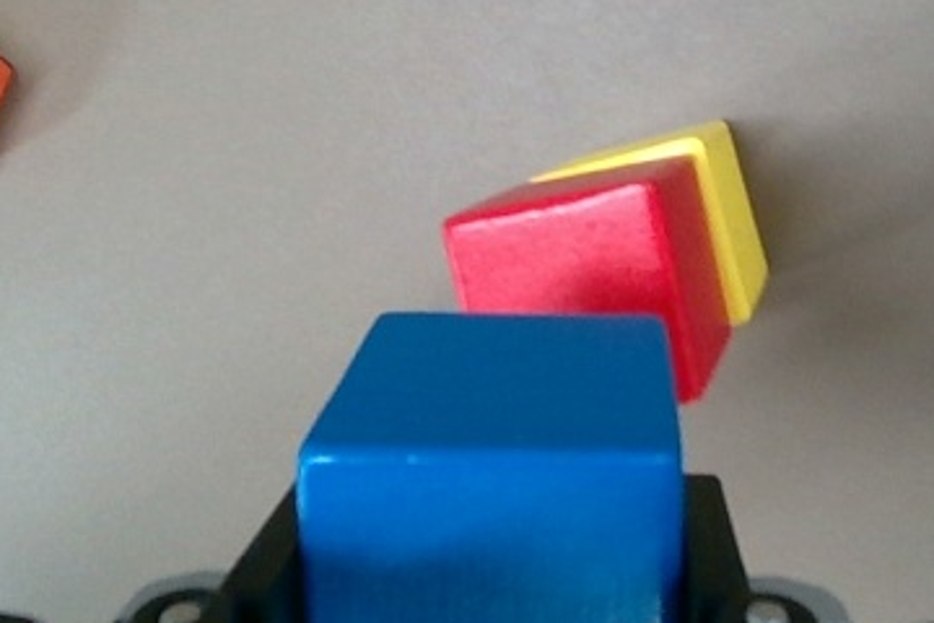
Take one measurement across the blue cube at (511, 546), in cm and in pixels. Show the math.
Real size ~ 4.9 cm
Opposite edges: (302, 546), (681, 546)
Size in pixels = 681 - 302 = 379 px
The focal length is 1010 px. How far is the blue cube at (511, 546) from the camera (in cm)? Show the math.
Depth = focal length * real size / size in pixels = 1010 * 4.9 / 379 = 13.1 cm
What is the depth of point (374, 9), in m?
0.33
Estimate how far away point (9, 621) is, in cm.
11.1
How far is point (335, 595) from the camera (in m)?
0.13
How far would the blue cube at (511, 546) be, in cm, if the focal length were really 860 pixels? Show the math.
Depth = focal length * real size / size in pixels = 860 * 4.9 / 379 = 11.1 cm
